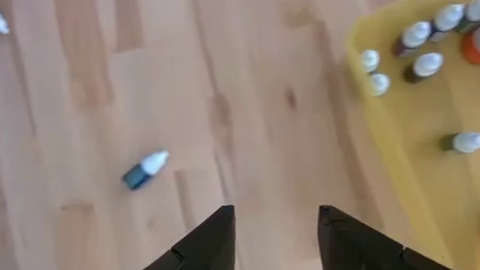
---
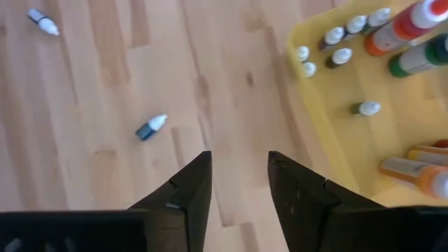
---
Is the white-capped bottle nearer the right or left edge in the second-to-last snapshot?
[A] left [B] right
[B] right
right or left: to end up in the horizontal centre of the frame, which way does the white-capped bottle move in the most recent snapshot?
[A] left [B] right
[A] left
